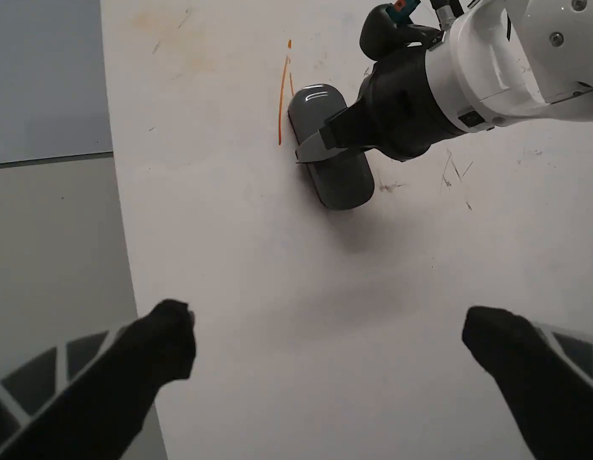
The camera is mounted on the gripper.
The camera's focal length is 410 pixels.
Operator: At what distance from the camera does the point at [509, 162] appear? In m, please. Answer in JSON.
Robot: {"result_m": 0.518}
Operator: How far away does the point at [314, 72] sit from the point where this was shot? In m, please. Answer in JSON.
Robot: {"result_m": 0.413}
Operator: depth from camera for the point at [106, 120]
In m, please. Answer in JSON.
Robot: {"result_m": 0.595}
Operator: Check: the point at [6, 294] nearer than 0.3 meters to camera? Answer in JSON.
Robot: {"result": false}
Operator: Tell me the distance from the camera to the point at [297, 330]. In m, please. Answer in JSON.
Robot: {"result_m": 0.411}
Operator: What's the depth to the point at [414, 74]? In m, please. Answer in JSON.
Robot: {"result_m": 0.274}
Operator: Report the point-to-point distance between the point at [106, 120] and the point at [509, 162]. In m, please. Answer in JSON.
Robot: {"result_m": 0.576}
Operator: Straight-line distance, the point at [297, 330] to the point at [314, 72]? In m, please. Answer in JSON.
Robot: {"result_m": 0.264}
